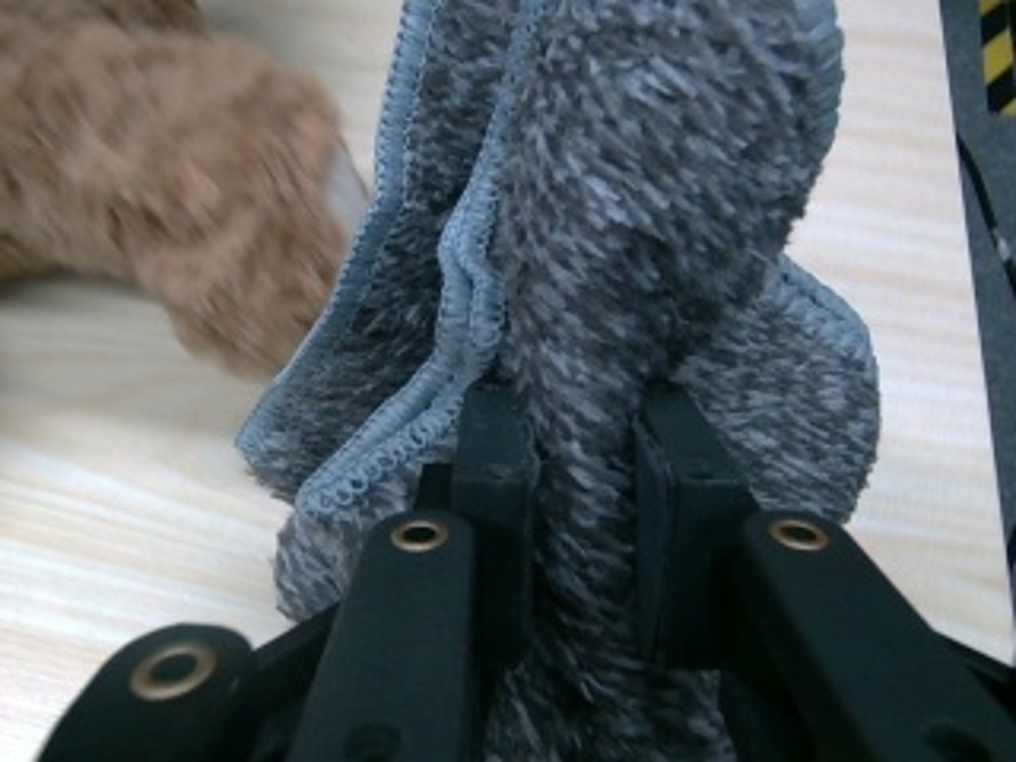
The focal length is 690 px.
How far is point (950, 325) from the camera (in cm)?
22.4
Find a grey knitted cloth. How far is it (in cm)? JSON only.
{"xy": [608, 131], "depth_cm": 7.8}
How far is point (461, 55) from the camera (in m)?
0.104
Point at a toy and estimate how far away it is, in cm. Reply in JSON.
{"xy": [74, 134], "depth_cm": 18.4}
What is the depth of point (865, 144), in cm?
25.9
